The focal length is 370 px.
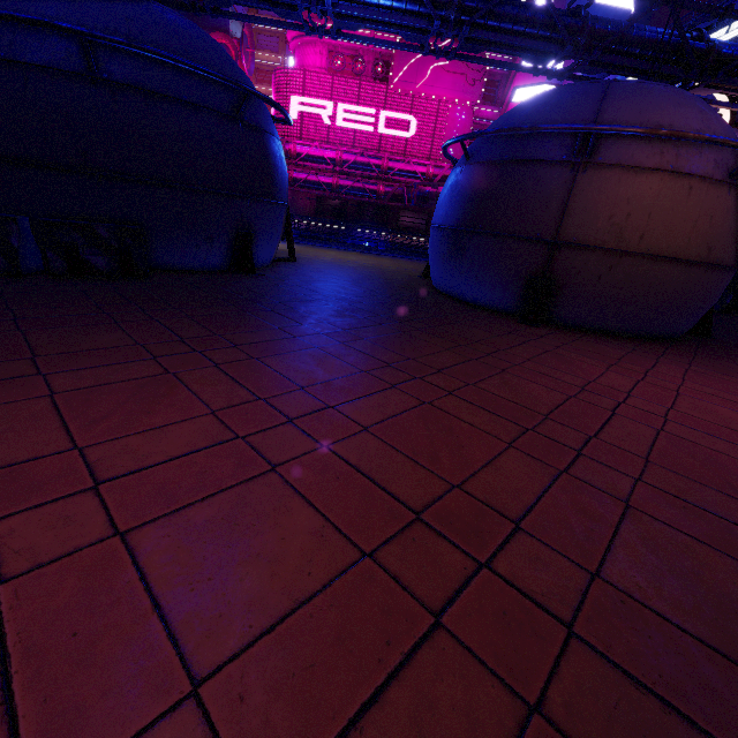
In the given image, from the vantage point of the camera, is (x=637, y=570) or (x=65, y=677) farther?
(x=637, y=570)

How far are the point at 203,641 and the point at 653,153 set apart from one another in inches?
380

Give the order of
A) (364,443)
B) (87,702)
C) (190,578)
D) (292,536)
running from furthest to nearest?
1. (364,443)
2. (292,536)
3. (190,578)
4. (87,702)

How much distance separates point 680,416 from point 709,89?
19252 millimetres

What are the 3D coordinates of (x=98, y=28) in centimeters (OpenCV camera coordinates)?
(-477, -601, 650)

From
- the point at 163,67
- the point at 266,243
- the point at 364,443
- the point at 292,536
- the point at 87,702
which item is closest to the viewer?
the point at 87,702

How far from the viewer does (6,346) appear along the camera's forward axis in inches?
141

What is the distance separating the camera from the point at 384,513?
222 cm

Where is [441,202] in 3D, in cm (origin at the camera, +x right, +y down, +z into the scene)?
(197, -455, 1009)

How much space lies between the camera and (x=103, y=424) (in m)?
2.64

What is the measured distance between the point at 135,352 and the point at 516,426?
3927 mm

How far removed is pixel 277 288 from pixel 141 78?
4.33 metres

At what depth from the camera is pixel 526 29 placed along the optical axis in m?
13.7

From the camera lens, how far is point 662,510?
2.62m

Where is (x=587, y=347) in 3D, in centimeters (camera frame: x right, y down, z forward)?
(401, -39, 678)

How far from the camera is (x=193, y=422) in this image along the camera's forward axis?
2.82 meters

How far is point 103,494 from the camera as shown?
206cm

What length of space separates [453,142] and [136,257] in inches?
306

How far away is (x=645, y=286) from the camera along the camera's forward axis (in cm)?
749

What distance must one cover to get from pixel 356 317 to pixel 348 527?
15.6ft

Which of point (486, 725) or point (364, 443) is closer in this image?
point (486, 725)

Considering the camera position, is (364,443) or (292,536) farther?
(364,443)

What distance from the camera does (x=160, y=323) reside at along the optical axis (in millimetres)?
4801
